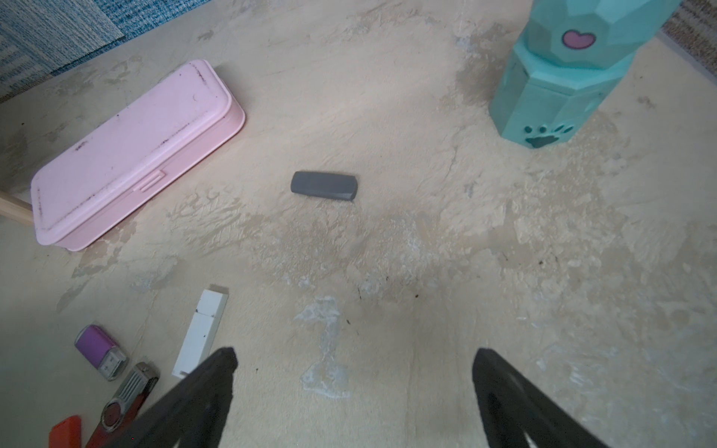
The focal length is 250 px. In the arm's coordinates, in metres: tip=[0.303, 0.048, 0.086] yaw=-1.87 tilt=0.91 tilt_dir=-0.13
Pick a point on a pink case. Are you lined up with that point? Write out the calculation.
Pink case: at (118, 167)
Going straight down, the gripper lands at: (378, 358)
Error right in the picture ≈ -0.225 m
Error up in the picture ≈ 0.139 m
Picture right, in the arm's axes = (cos(yaw), sin(yaw)) = (cos(-1.87), sin(-1.87)) = (-0.295, -0.956)
Picture up, in the arm's axes = (-sin(yaw), cos(yaw)) = (0.956, -0.295)
Move = error right · picture right + error up · picture up = -0.225 · (-0.295, -0.956) + 0.139 · (0.956, -0.295) = (0.199, 0.174) m
Target = tip + move = (0.303, 0.048) + (0.199, 0.174) = (0.502, 0.222) m
Length of the move = √(0.199² + 0.174²) = 0.264 m
Lined up (within 0.02 m)? 0.264 ≥ 0.02, so no
